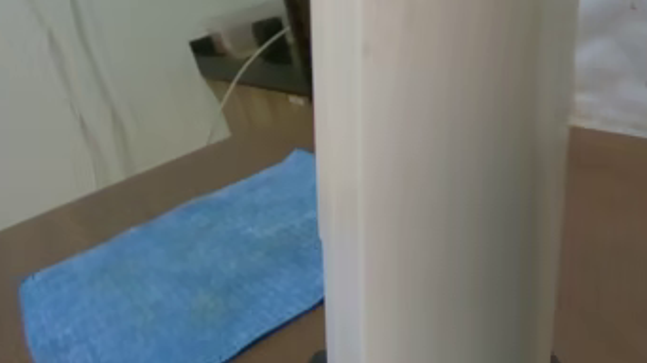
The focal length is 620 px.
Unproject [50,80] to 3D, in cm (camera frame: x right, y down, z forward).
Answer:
(-64.8, -24.6, 162.2)

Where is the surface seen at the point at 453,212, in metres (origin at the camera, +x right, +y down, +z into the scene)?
(0.013, 0.003, 0.062)

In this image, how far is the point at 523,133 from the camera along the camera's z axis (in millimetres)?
61

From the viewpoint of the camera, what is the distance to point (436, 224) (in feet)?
0.206

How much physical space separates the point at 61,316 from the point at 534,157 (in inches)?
21.64

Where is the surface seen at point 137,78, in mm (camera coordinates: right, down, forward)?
(-478, -273, 1730)

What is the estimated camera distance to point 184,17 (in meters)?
1.765

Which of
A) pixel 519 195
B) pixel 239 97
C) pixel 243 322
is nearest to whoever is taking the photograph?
pixel 519 195

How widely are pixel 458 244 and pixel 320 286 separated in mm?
401

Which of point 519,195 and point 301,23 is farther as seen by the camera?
point 301,23

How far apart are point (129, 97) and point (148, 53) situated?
12.6cm

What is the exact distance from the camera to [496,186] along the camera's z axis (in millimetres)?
61

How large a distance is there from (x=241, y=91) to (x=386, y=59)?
152.6 centimetres

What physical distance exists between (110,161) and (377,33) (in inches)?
69.38

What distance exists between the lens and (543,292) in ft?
0.222

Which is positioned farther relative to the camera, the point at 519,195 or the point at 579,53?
the point at 579,53

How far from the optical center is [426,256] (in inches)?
2.52

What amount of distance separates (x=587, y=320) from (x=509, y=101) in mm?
318

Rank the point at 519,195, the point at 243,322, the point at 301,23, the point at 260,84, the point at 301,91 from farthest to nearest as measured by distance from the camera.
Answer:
1. the point at 260,84
2. the point at 301,91
3. the point at 301,23
4. the point at 243,322
5. the point at 519,195

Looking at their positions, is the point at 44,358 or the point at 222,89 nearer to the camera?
the point at 44,358

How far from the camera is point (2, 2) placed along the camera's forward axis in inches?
60.63

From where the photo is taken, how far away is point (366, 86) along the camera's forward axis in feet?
0.204

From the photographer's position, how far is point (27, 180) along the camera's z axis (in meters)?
1.635
